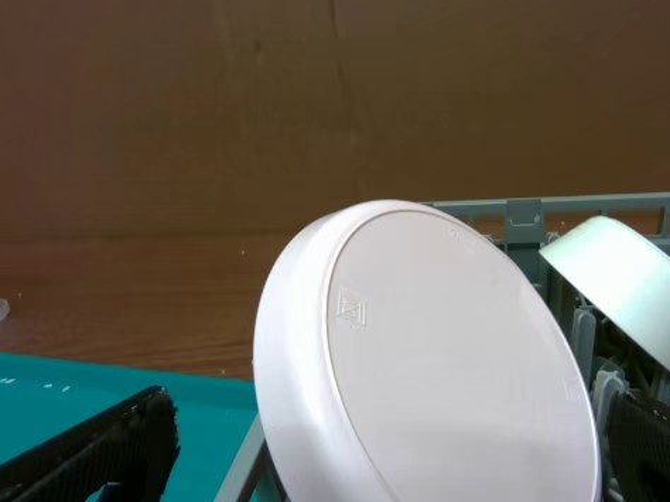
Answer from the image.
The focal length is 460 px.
Say the move that gets the fingers lined up with the large teal tray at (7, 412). Reply in plain English. Slide 315 mm left and 207 mm down.
The gripper needs to line up with the white bowl at (655, 301); what side-to-side move does that take? Reply in plain English. That's 146 mm right.
How far should the end effector advance along its axis to be level with the white bowl at (655, 301)? Reply in plain English. 147 mm forward.
What is the depth value of the large teal tray? Reply in plain English. 371 mm from the camera.
